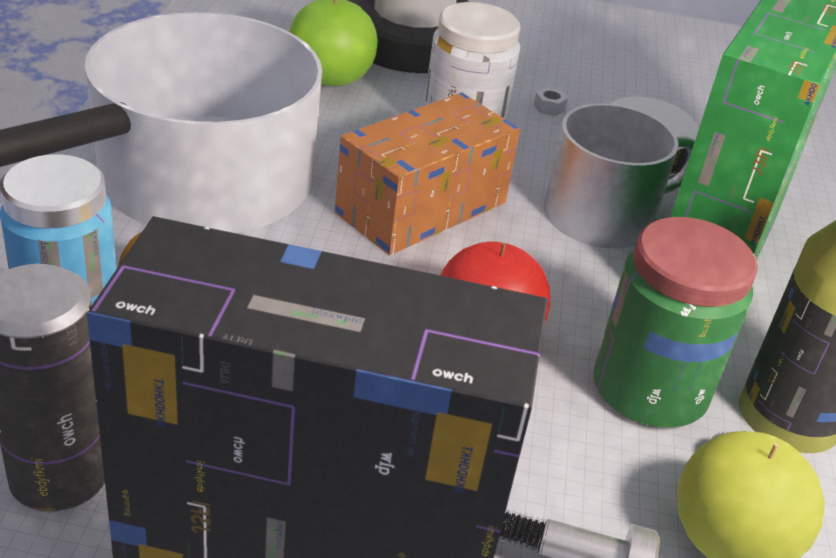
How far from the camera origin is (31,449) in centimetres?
53.7

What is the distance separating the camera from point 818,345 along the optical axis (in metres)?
0.62

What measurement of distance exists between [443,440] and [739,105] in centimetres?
37.8

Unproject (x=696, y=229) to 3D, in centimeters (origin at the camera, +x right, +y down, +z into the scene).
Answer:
(16.9, -3.0, 64.5)

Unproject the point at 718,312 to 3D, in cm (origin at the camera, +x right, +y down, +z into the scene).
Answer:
(17.3, 1.9, 61.2)

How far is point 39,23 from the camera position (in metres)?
2.61

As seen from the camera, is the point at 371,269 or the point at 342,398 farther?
the point at 371,269

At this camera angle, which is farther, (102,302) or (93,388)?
(93,388)

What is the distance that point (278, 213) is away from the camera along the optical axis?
796 mm

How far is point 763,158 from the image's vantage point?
672 mm

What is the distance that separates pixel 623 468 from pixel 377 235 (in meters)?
0.25

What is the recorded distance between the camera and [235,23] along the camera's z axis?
847 mm

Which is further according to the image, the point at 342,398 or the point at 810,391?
the point at 810,391

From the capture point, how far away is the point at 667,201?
0.88 meters

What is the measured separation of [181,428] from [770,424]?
1.350 ft

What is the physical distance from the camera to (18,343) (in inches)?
19.34

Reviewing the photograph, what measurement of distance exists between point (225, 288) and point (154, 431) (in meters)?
0.06
